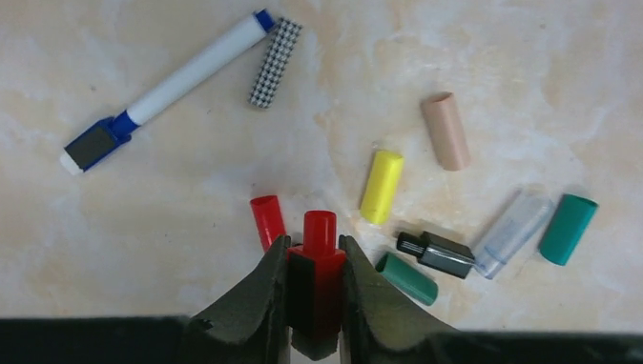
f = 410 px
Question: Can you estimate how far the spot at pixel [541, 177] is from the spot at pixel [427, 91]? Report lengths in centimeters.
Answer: Around 6.4 centimeters.

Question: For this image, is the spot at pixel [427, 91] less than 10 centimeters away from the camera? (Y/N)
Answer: N.

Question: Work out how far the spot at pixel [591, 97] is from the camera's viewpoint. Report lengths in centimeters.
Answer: Around 16.8 centimeters.

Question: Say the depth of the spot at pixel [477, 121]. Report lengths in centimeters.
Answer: Around 17.3 centimeters.

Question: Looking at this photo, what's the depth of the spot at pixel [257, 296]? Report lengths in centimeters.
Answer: Around 8.9 centimeters.

